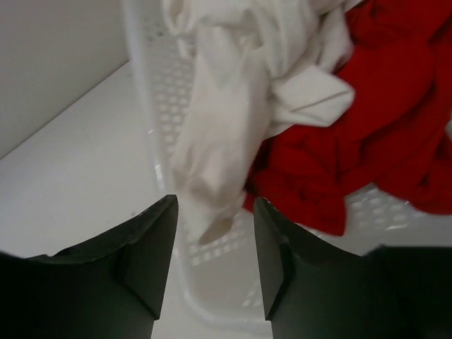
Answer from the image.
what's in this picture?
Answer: a white plastic basket holding a crumpled cream cloth and a crumpled red cloth, with two dark gripper fingers in front.
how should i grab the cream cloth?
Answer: pinch a raised fold and lift gently
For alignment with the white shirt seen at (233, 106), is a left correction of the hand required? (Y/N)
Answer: N
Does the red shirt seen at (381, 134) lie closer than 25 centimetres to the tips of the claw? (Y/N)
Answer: Y
